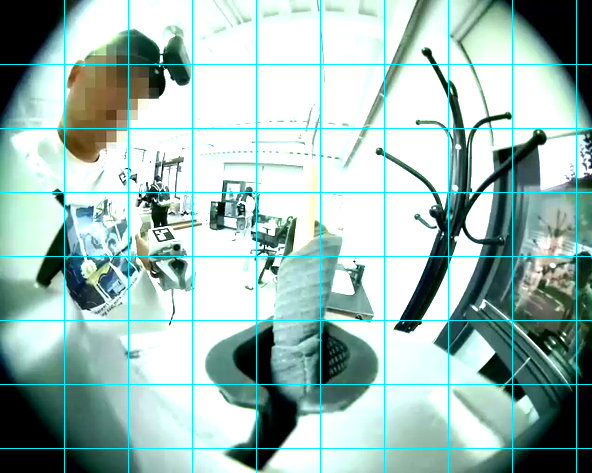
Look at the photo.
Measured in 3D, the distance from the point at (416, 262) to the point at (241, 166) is 5.6 meters.
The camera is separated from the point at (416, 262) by 0.6 meters.
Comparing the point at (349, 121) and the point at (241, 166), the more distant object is the point at (241, 166).
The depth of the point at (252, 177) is 4.8 meters.
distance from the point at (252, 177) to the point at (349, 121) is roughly 3.8 meters
